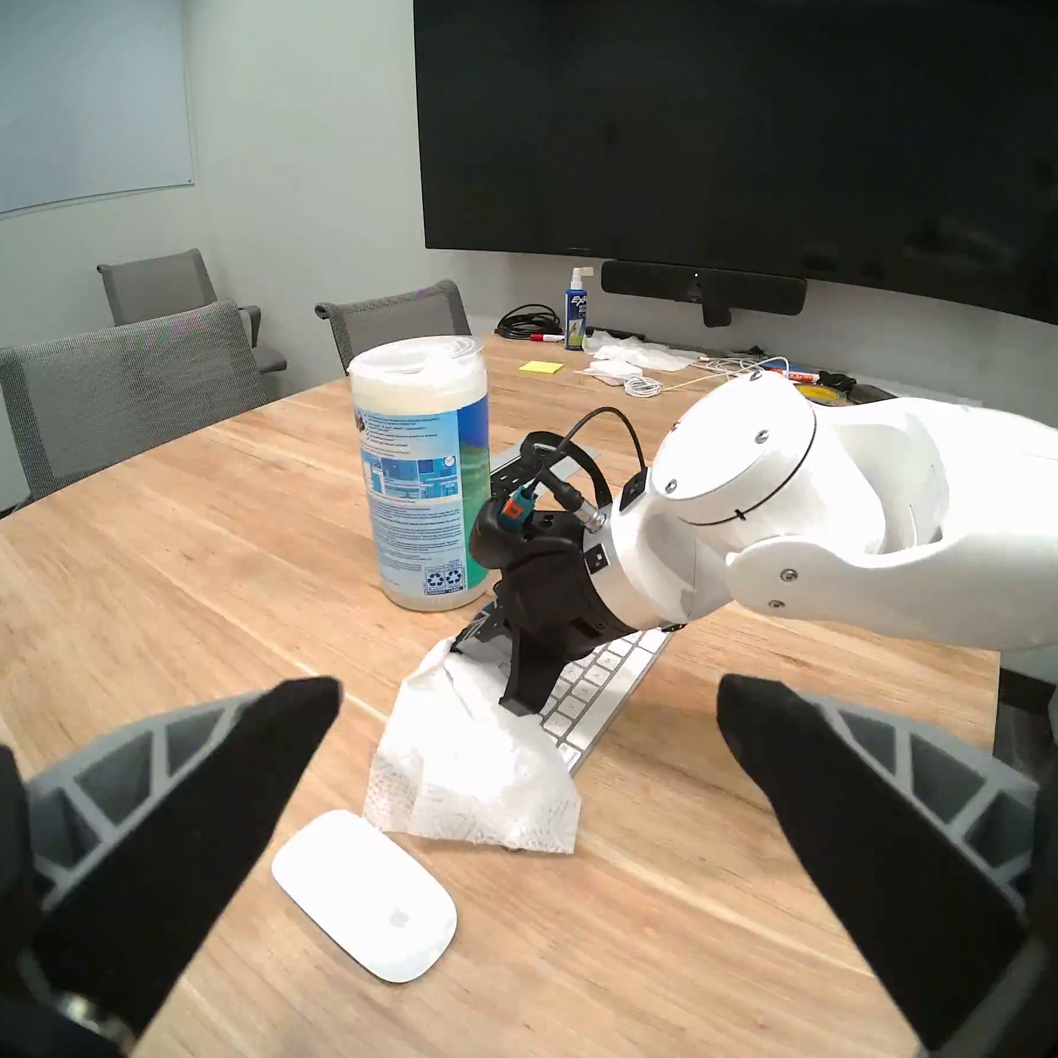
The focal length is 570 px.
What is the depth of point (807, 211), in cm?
105.2
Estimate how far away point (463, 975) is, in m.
0.260
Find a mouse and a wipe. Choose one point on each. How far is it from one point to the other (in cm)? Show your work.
Mouse: pixel (365, 889), depth ≈ 28.1 cm
Wipe: pixel (468, 768), depth ≈ 34.9 cm
Offset across the image ≈ 6.3 cm
Depth offset = 34.9 - 28.1 = 6.8 cm
Total distance = √(offset across the image² + depth offset²) = √(6.3² + 6.8²) = 9.3 cm
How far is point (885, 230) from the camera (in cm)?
99.3
